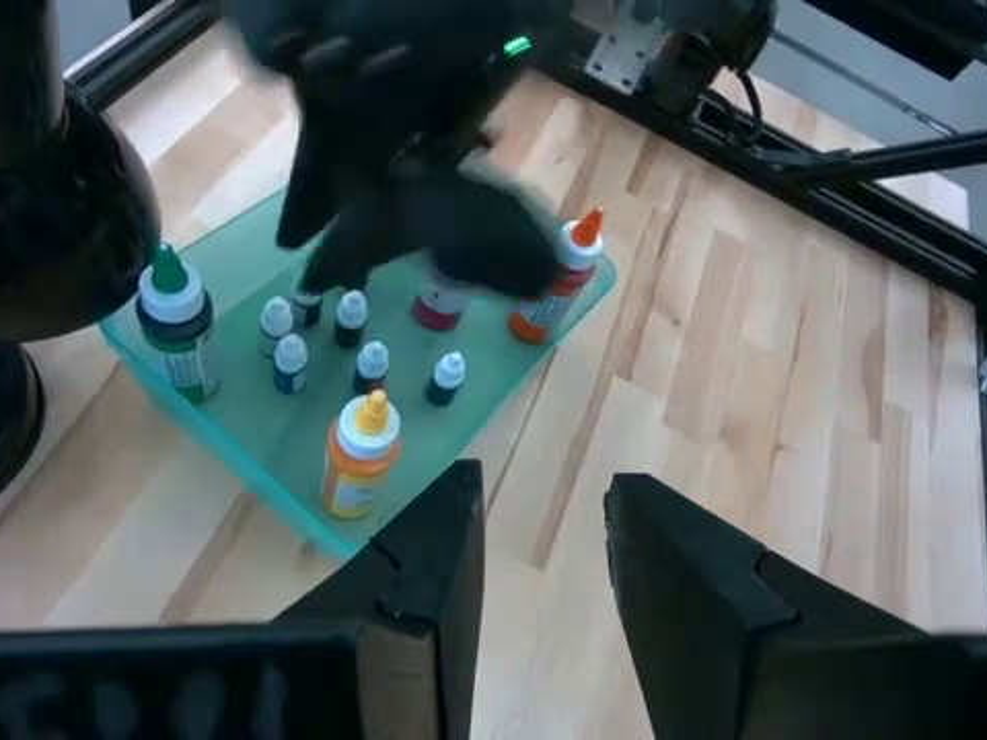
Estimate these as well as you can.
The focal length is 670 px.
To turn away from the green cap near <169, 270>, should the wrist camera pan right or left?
right
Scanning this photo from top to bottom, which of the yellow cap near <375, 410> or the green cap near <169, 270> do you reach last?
the yellow cap
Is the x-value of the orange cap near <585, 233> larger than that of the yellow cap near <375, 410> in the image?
yes
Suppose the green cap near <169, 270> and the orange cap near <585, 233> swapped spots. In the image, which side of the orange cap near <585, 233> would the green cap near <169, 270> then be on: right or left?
right
